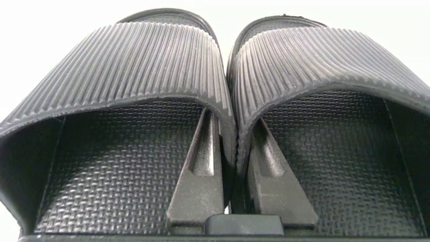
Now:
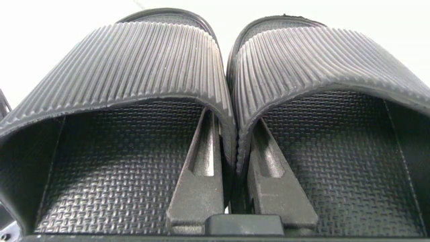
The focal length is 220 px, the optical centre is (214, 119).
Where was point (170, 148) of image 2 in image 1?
moved
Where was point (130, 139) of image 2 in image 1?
moved
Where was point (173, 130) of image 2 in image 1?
moved
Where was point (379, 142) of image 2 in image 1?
moved
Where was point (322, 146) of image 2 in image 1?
moved
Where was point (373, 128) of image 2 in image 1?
moved
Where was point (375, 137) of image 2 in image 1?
moved
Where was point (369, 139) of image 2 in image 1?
moved
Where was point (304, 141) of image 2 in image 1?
moved
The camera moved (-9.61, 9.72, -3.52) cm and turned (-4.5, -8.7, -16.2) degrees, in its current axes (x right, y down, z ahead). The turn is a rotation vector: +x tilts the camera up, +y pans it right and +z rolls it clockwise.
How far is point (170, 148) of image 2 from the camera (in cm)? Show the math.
In image 1: it moved, so can't triangulate
Depth by eye ≈ 10.7 cm
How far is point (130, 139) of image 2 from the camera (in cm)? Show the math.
In image 1: it moved, so can't triangulate
Depth by eye ≈ 10.6 cm
